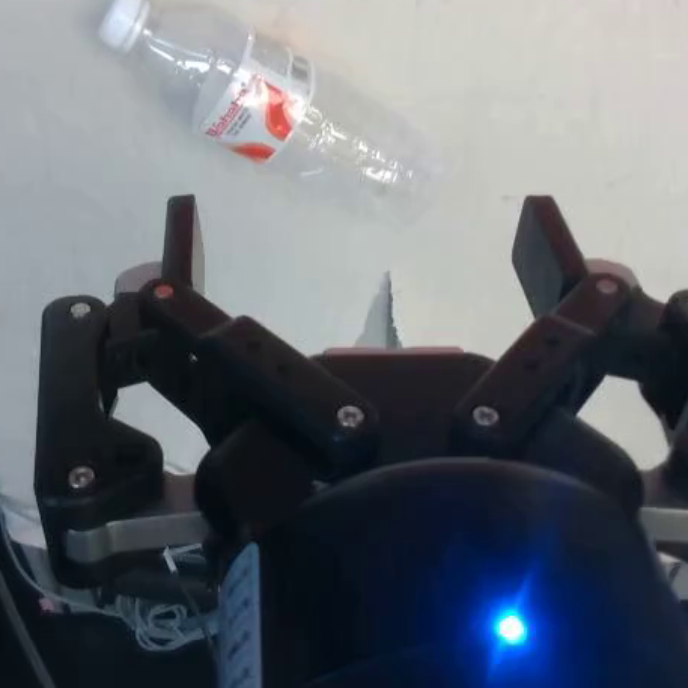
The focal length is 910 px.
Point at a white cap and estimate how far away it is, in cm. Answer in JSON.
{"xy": [124, 18], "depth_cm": 55.3}
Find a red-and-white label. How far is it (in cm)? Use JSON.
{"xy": [265, 101], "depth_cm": 52.5}
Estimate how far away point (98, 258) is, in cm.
68.8
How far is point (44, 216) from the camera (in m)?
0.661
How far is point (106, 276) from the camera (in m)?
0.701
